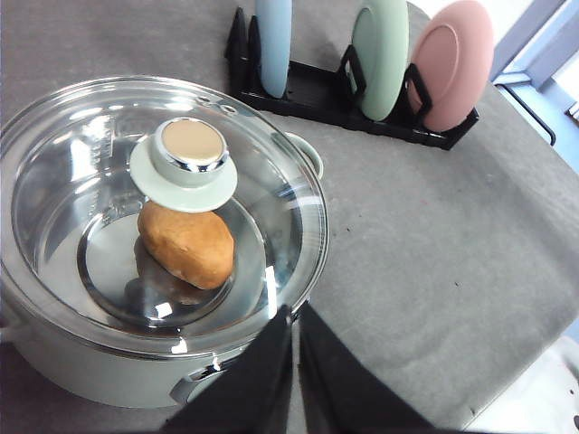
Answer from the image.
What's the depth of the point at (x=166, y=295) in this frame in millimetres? 368
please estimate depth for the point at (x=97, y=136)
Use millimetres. 348
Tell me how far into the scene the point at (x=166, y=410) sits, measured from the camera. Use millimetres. 347
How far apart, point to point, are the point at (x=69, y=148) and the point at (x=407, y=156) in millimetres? 519
